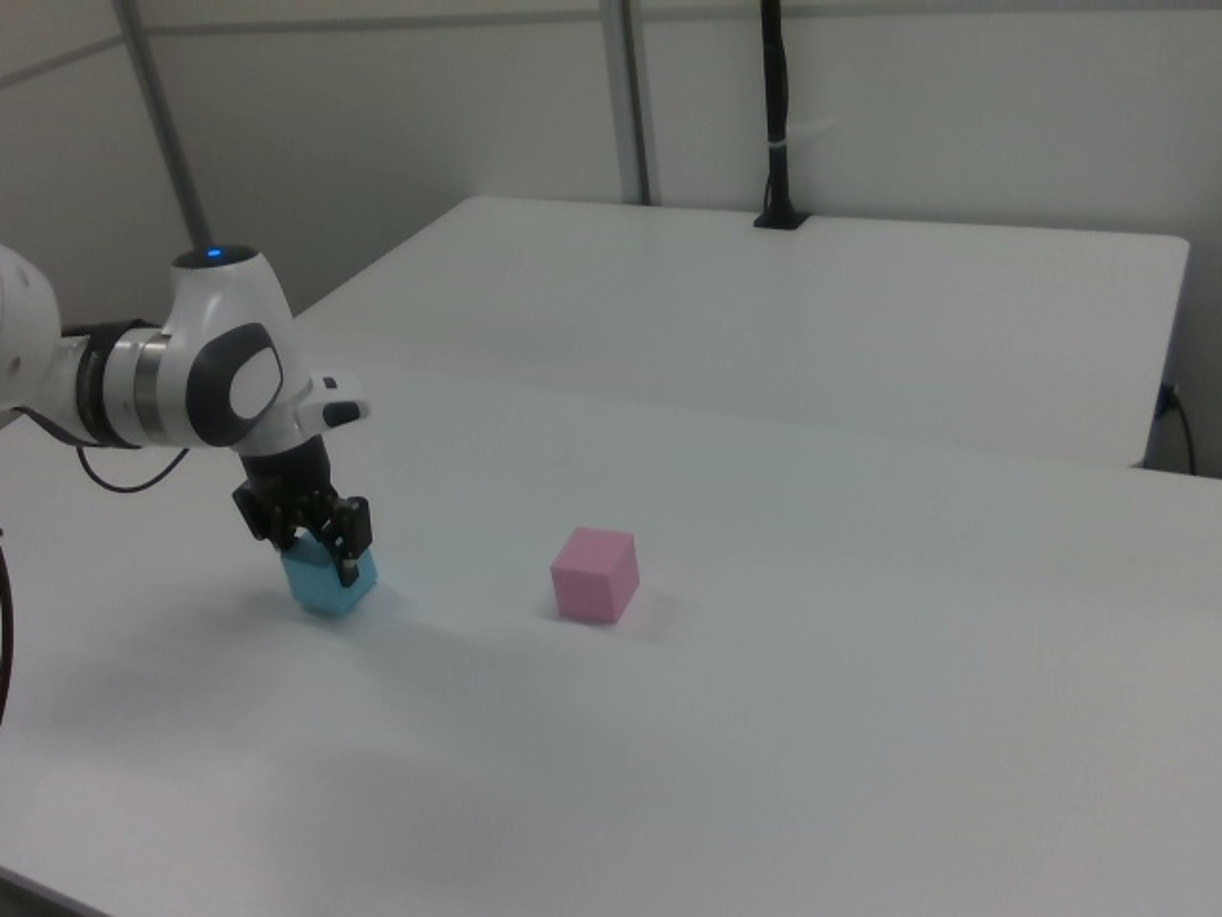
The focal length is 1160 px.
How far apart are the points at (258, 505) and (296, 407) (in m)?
0.167
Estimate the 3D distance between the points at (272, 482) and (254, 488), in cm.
2.6
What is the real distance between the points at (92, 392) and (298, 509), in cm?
23.7
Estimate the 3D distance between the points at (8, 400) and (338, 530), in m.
0.433
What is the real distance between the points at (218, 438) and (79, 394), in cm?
11.2
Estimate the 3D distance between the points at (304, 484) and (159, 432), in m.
0.176
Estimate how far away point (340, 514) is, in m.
1.078
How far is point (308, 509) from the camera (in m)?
1.094
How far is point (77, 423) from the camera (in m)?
0.919
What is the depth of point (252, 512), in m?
1.133
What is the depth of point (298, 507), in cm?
109.1
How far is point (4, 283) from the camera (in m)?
0.678
